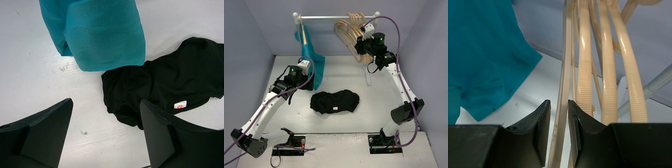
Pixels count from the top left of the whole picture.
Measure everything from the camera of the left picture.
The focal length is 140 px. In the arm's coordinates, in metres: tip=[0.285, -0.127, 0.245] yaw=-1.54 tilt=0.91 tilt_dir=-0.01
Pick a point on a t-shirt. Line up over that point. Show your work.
T-shirt: at (164, 84)
Spot straight below the gripper: (104, 95)
Error right in the image ≈ 0.140 m
Error up in the image ≈ 0.027 m
Image right, in the arm's axes = (cos(yaw), sin(yaw)) = (cos(-1.54), sin(-1.54)) = (0.031, -1.000)
Image up, in the arm's axes = (-sin(yaw), cos(yaw)) = (1.000, 0.031)
Move = error right × image right + error up × image up = 0.140 × (0.031, -1.000) + 0.027 × (1.000, 0.031) = (0.031, -0.139) m
Goal = tip + move = (0.285, -0.127) + (0.031, -0.139) = (0.316, -0.266) m
Distance to move = √(0.031² + (-0.139)²) = 0.142 m
Lined up before the move (within 0.02 m)? 0.142 ≥ 0.02, so no
